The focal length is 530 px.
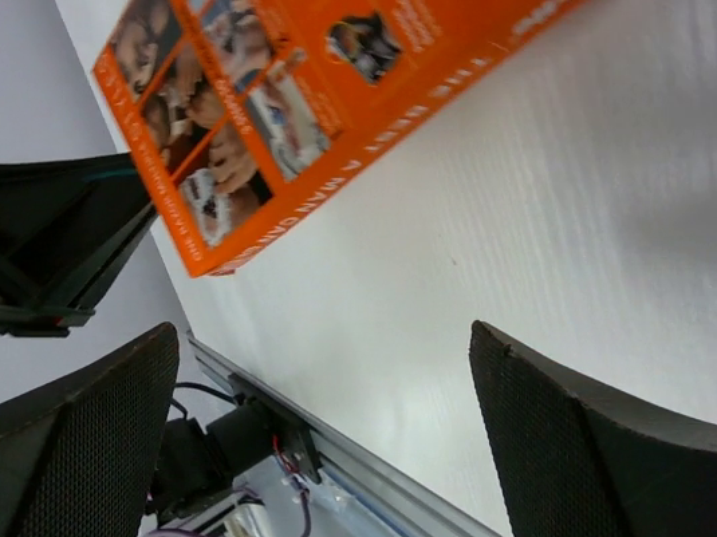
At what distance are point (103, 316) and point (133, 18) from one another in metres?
0.661

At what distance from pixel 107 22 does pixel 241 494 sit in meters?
0.688

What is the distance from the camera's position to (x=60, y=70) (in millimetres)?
697

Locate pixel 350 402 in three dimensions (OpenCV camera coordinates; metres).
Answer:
(-0.006, 0.096, 0.379)

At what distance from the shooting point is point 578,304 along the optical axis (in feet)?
0.575

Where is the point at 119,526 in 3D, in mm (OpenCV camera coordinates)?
(-48, 52, 104)

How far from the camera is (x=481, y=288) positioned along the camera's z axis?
0.691ft

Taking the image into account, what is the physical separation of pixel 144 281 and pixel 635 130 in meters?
0.757

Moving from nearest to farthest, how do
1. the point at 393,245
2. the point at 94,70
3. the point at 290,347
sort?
the point at 94,70
the point at 393,245
the point at 290,347

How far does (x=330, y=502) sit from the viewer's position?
0.514 m

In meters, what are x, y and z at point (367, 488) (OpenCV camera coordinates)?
(0.007, 0.173, 0.414)

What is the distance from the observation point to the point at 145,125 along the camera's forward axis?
18.7 centimetres

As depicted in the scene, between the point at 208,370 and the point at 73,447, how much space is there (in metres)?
0.751

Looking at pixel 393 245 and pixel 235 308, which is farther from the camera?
pixel 235 308

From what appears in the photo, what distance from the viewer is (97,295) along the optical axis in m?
0.232

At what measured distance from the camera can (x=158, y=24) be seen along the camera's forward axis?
6.83 inches

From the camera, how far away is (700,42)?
117 millimetres

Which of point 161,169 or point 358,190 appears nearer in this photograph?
point 161,169

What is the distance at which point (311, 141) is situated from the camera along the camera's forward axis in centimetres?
14.7

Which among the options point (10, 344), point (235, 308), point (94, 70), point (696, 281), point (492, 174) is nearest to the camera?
point (696, 281)

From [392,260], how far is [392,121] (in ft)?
0.412

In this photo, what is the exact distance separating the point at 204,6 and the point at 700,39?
134 mm

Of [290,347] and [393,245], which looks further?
[290,347]
